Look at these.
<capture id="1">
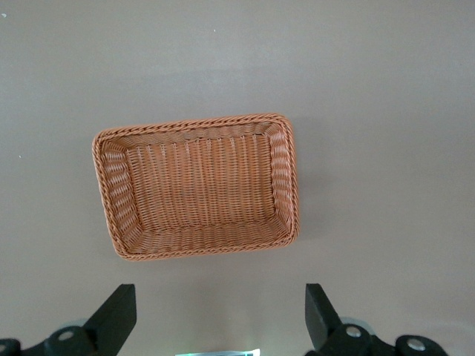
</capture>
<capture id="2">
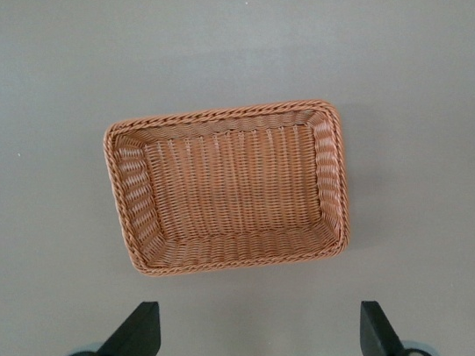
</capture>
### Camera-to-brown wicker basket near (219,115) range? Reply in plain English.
The depth is 19 in.

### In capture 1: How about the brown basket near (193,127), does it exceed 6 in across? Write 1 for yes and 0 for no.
1

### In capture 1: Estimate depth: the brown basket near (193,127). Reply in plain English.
19 in.

